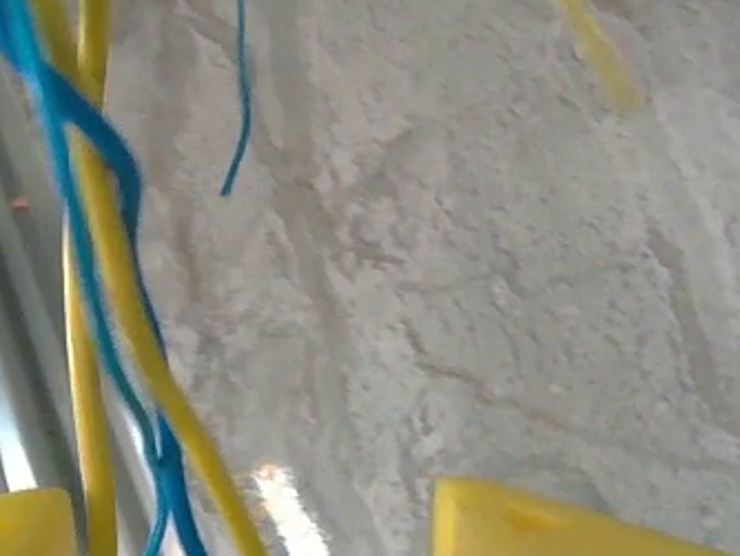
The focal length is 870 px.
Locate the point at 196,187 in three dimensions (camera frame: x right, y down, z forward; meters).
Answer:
(-0.054, -0.028, 0.263)

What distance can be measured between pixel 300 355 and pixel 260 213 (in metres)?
0.05

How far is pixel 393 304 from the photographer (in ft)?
0.73

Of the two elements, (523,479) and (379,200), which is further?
(379,200)

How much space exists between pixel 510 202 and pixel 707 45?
0.06m

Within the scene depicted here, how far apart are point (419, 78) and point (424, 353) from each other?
0.08 metres

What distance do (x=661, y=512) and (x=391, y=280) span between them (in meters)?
0.08

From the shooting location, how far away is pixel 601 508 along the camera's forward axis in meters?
0.19

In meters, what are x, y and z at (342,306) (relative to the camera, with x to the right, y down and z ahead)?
(-0.008, 0.007, 0.229)

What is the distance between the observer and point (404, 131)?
0.24 m

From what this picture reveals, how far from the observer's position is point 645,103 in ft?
0.71

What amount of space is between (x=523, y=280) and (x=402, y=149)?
51 mm

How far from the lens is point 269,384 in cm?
23.0

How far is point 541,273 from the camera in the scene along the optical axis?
0.21m

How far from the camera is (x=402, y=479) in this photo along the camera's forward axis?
0.683ft

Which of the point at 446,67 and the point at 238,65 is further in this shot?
the point at 238,65

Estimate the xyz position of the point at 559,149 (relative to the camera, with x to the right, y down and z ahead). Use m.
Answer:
(0.046, -0.032, 0.221)

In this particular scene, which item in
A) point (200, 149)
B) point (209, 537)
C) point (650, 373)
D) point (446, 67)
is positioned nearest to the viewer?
point (650, 373)

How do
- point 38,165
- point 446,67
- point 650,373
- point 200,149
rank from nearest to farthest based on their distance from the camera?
point 650,373
point 446,67
point 200,149
point 38,165

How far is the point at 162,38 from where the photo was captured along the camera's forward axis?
29.2 cm

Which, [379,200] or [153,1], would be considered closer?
[379,200]

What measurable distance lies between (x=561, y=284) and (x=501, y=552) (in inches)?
5.39

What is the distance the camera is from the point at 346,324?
0.744ft
